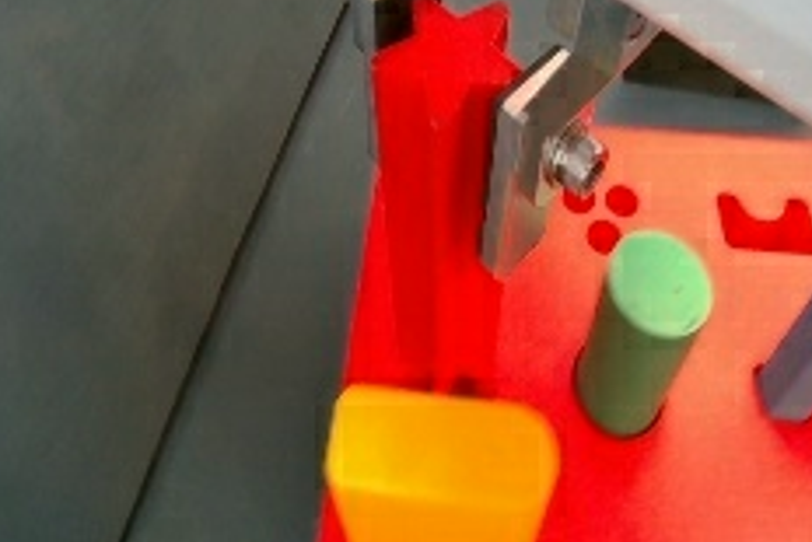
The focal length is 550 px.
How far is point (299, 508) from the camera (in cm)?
24.7
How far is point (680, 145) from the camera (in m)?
0.272
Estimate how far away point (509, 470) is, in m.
0.094
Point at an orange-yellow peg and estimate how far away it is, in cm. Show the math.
Position in the image: (442, 501)
Endpoints: (337, 508), (535, 535)
Span in pixels = sqrt((535 - 337)^2 + (535 - 508)^2) = 200 px
Actual span ≈ 3.7 cm
Depth = focal length * actual span / span in pixels = 550 * 3.7 / 200 = 10.2 cm
